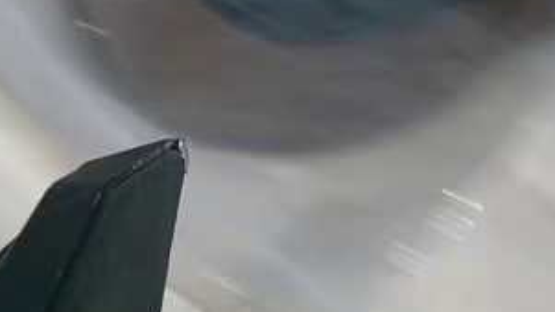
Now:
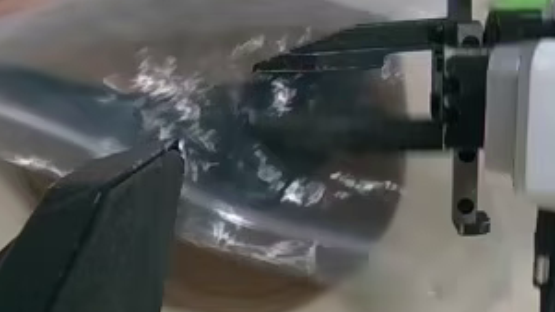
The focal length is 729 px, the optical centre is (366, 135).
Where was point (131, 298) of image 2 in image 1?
on the gripper
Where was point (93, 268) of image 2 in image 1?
on the gripper
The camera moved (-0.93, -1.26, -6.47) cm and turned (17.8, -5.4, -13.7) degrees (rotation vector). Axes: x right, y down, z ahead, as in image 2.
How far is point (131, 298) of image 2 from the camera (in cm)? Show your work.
Same point in image 1: it moves with the camera, so can't triangulate
Depth ≈ 8.1 cm
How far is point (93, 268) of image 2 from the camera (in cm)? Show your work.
Same point in image 1: it moves with the camera, so can't triangulate
Depth ≈ 7.0 cm
